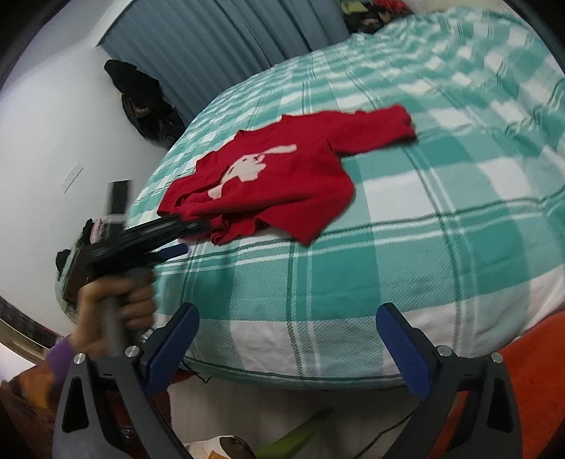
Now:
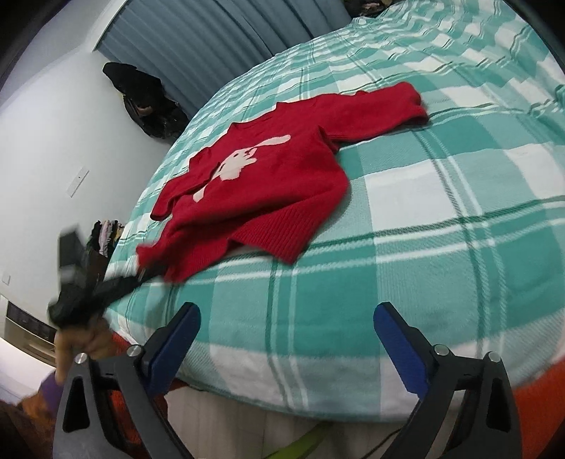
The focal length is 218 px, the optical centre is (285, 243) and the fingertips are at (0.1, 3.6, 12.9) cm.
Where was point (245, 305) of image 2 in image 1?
[266, 282]
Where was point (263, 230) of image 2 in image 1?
[279, 222]
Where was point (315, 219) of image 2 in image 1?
[325, 213]
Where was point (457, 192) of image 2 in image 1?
[435, 195]
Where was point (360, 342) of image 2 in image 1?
[364, 306]
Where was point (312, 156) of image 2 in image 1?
[322, 165]
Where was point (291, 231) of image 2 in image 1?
[305, 223]
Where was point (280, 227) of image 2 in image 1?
[295, 220]
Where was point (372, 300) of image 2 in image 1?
[372, 272]
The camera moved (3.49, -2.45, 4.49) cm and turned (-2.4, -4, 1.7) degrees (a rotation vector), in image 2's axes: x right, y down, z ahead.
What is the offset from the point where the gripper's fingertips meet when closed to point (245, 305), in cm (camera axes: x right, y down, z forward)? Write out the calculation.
Match in image 1: (266, 282)
Lens distortion: small
With the camera's turn undone = (266, 282) rotated by (2.4, 4, -1.7) degrees = (282, 273)
Disparity in x = 282 − 245 = 37 px
Pixels from centre = 282 − 285 = -3 px
Depth = (focal length × move right − pixels from centre × move ahead) / disparity = (218 × 3.49 − (-3) × 4.49) / 37 = (760.82 − (-13.47)) / 37 = 774.29 / 37 = 20.9 cm
Right of the camera ≈ -3.9 cm
Down from the camera ≈ 6.2 cm
Offset = (right, down, depth) − fingertips = (-3.9, 6.2, 20.9) − (0.1, 3.6, 12.9) = (-4.0, 2.6, 8.0) cm
Is that point where the fingertips would close? no
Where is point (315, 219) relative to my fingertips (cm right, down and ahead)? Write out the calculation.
Match in image 1: (325, 213)
Lens distortion: small
With the camera's turn undone = (325, 213) rotated by (2.4, 4, -1.7) degrees = (340, 202)
Disparity in x = 340 − 315 = 25 px
Pixels from centre = 340 − 285 = 55 px
Depth = (focal length × move right − pixels from centre × move ahead) / disparity = (218 × 3.49 − 55 × 4.49) / 25 = (760.82 − 246.95) / 25 = 513.87 / 25 = 20.6 cm
Right of the camera = (x − centre x) × depth / focal length = (315 − 285) × 20.6 / 218 = 2.8 cm
Down from the camera = (y − centre y) × depth / focal length = (219 − 243) × 20.6 / 218 = -2.3 cm
Offset = (right, down, depth) − fingertips = (2.8, -2.3, 20.6) − (0.1, 3.6, 12.9) = (2.7, -5.9, 7.7) cm
Is that point where the fingertips would close? no
